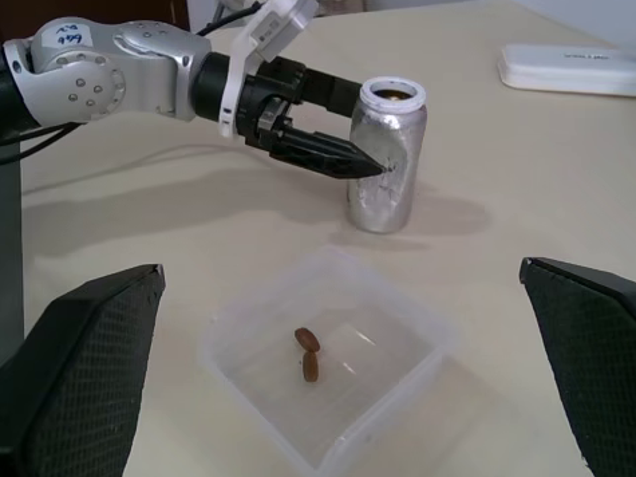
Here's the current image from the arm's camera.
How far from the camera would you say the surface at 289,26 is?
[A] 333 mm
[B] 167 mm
A
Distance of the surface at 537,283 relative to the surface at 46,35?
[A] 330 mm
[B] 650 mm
A
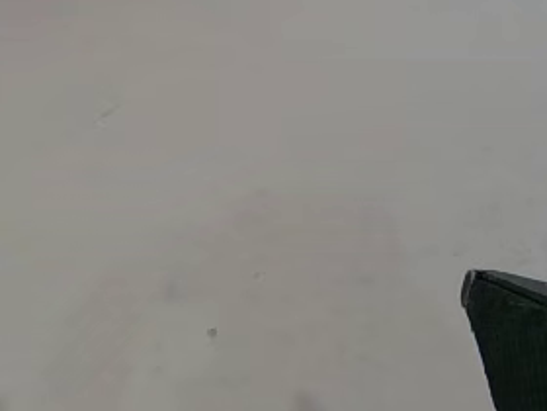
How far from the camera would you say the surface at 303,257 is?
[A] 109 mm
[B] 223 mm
B
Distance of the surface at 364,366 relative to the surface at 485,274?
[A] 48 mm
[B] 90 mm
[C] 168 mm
B
